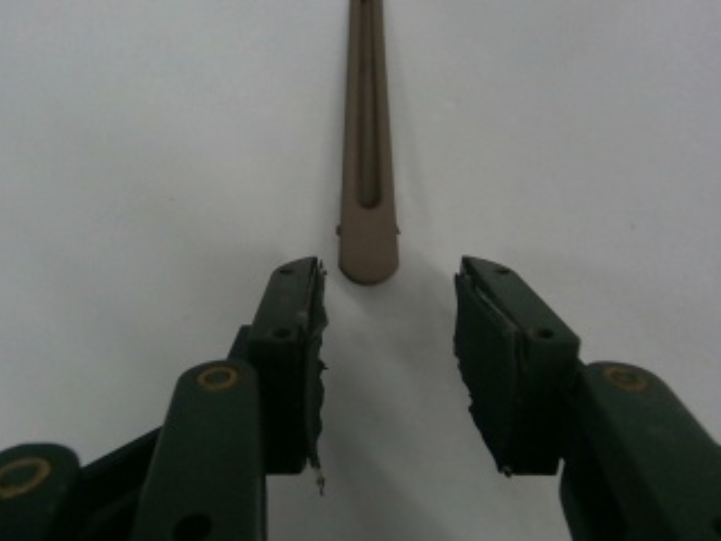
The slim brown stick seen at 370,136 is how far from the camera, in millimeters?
Its depth is about 120 mm.
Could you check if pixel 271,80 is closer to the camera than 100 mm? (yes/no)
No
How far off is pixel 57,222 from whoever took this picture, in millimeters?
I'd say 129 mm.
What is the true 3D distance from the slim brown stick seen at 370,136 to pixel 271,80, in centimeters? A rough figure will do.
roughly 3 cm
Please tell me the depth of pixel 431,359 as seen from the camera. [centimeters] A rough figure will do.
Roughly 12 cm.
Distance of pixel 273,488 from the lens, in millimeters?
125 mm or so.
